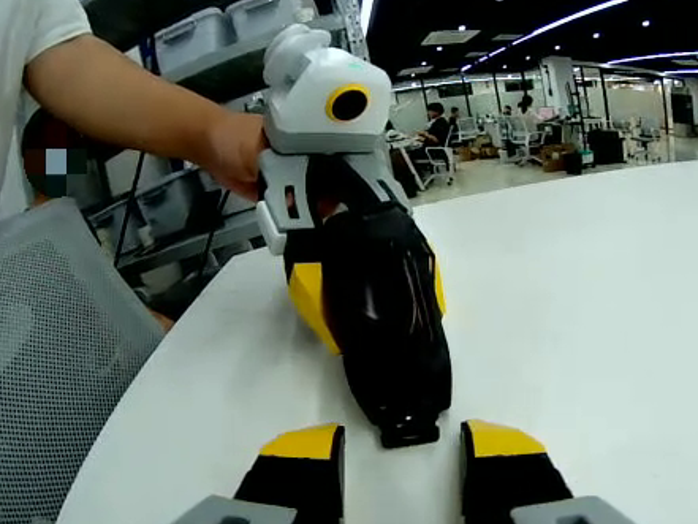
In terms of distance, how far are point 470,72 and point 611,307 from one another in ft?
20.101

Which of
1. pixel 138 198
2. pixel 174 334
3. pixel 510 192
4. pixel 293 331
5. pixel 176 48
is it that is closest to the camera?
pixel 293 331

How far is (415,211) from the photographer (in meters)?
0.469

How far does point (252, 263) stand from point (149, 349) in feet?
0.616

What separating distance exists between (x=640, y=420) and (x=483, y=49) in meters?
6.305

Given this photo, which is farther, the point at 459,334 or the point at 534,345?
the point at 459,334

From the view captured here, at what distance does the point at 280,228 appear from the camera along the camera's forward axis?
18.2 cm

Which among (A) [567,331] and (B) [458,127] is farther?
(B) [458,127]

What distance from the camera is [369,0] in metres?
2.824

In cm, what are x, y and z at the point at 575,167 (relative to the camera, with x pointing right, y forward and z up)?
(282.9, 342.4, 124.7)

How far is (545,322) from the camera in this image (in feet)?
0.546

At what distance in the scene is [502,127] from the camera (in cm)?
447.8

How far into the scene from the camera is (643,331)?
12.5 cm

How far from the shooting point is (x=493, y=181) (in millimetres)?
3812

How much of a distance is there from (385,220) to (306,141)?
0.094m

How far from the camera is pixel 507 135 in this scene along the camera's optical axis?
4.434 metres

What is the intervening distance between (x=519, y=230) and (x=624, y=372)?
0.219m

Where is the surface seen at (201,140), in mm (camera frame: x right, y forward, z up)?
(-127, 250, 100)

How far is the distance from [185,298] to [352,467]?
1.505m

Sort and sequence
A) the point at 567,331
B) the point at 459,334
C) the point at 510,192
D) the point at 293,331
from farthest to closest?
the point at 510,192
the point at 293,331
the point at 459,334
the point at 567,331

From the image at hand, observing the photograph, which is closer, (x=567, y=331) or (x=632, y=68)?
(x=567, y=331)

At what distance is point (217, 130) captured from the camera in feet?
0.795

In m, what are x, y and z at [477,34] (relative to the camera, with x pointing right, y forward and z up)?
(1.910, 4.223, 3.750)
